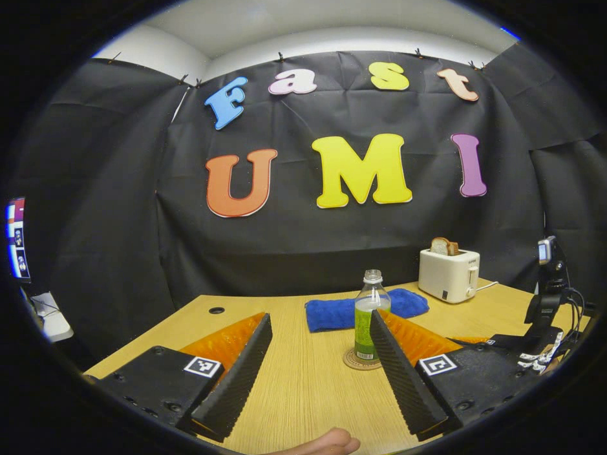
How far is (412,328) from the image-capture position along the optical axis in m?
0.10

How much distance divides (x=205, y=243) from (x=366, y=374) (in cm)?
66.8

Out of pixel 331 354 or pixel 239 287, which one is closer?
pixel 331 354

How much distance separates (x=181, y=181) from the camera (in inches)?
27.37

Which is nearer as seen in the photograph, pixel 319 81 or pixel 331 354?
pixel 331 354

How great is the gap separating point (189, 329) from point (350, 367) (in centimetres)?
39.6

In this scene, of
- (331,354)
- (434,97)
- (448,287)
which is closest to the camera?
(331,354)

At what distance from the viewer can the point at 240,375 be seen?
72mm

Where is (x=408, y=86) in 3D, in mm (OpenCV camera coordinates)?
(449, -715, 609)

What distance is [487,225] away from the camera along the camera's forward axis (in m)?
0.54

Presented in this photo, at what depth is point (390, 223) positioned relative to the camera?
618 millimetres

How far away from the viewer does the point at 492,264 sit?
51.9cm

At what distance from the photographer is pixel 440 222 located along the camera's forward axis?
1.958ft

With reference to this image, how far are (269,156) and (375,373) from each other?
2.490 ft

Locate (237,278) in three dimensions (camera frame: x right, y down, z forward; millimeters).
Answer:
(-238, 207, 686)

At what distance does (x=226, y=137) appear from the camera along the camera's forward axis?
2.342ft

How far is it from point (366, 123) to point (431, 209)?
1.377 ft

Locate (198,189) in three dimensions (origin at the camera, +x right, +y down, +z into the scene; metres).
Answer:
(-0.403, -0.165, 0.699)

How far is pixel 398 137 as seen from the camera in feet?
2.02

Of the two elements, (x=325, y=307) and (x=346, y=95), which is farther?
(x=346, y=95)

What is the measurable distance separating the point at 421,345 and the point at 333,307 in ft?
1.53

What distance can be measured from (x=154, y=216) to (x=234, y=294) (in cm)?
47.3

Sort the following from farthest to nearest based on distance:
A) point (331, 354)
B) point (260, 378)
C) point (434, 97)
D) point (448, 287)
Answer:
point (434, 97)
point (448, 287)
point (331, 354)
point (260, 378)
